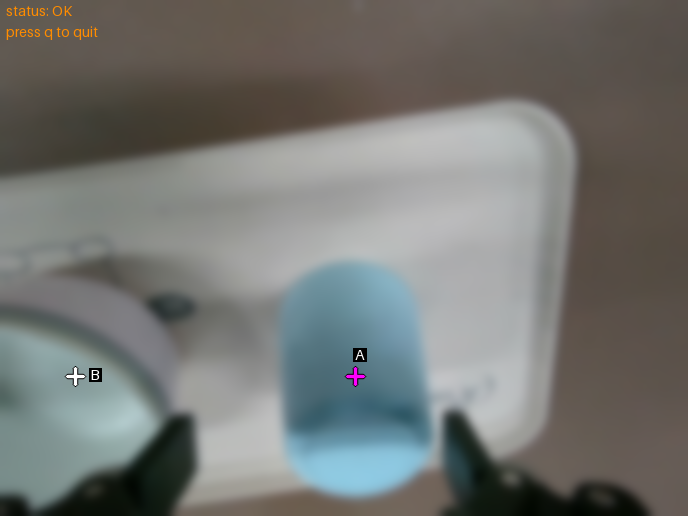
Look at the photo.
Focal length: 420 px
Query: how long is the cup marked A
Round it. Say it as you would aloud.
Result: Ten centimetres.
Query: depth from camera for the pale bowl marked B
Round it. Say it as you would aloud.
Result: Twenty-one centimetres.
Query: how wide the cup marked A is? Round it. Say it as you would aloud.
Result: Six centimetres.
